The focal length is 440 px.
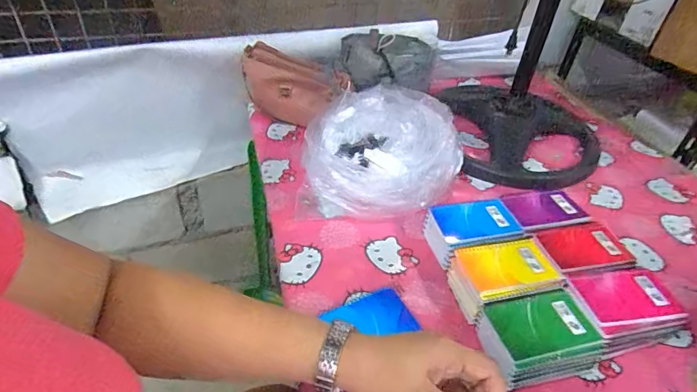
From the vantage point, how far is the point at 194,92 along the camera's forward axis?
0.989m

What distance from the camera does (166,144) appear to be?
1055 millimetres

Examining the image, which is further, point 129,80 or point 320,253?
point 129,80

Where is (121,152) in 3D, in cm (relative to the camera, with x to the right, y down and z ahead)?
(-53.7, -10.2, 103.8)

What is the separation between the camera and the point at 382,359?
1.113ft

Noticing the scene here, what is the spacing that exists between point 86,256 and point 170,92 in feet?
2.378

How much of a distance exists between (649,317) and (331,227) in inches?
18.30

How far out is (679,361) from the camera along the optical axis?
58.8 centimetres

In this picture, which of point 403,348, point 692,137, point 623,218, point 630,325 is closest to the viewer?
point 403,348

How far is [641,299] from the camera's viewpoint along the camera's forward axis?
0.599 m

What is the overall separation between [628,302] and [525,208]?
214mm

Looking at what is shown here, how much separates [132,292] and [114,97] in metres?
0.772

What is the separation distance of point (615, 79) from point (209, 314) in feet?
4.025

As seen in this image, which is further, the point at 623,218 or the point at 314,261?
the point at 623,218

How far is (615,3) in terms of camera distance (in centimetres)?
111.2

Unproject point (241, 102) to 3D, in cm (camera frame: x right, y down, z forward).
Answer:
(-24.5, -21.4, 100.1)

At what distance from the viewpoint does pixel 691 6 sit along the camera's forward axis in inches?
36.04

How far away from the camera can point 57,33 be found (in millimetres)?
886

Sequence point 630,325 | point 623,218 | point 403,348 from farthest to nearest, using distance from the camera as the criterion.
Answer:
point 623,218 > point 630,325 > point 403,348

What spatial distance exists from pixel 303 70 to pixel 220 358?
65.9cm

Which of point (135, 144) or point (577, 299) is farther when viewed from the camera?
point (135, 144)

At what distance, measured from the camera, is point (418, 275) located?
2.229 ft

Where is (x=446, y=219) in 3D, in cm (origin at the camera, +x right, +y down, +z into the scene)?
(15.7, 3.8, 70.5)
